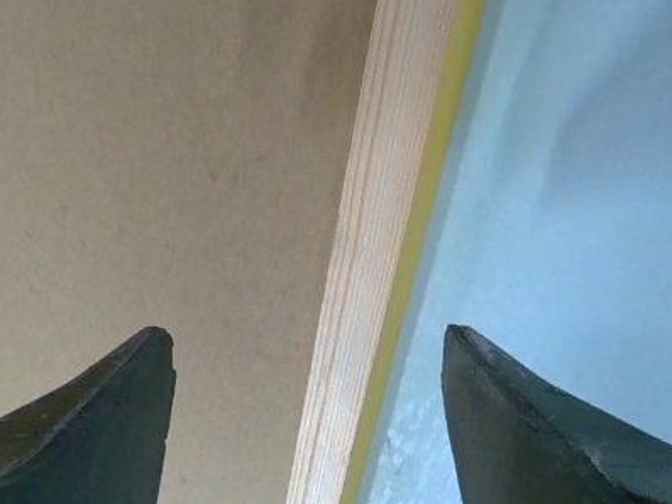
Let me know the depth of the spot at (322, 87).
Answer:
roughly 6.2 inches
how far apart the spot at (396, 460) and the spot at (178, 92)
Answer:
roughly 4.6 inches
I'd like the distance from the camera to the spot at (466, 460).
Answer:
roughly 4.9 inches
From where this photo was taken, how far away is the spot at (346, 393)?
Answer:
roughly 7.3 inches
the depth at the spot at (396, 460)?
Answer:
roughly 8.1 inches
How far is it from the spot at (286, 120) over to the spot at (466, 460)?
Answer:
roughly 3.3 inches
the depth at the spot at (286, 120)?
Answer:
roughly 6.5 inches
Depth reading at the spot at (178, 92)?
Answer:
roughly 6.8 inches
